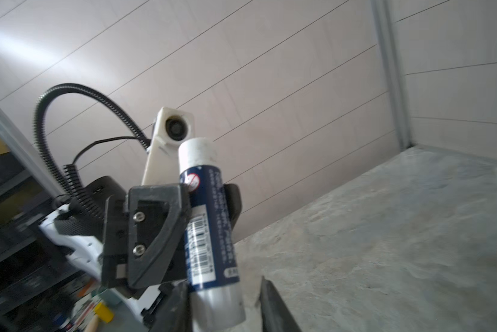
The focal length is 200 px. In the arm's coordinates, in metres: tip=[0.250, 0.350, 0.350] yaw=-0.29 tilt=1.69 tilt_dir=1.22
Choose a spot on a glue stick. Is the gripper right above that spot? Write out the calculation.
Glue stick: at (211, 232)
Going straight down, the gripper lands at: (222, 293)
Offset right in the image: about 0.004 m
Offset up in the image: about 0.014 m
Image right, in the arm's axes = (cos(yaw), sin(yaw)) = (cos(-0.29), sin(-0.29)) = (0.958, -0.286)
Image up, in the arm's axes = (-sin(yaw), cos(yaw)) = (0.286, 0.958)
Move = offset right * image right + offset up * image up = 0.004 * (0.958, -0.286) + 0.014 * (0.286, 0.958) = (0.008, 0.012) m
Target = tip + move = (0.250, 0.350) + (0.008, 0.012) = (0.258, 0.362) m
Length of the move = sqrt(0.008^2 + 0.012^2) = 0.014 m
Lined up (within 0.02 m)? 0.014 < 0.02, so yes
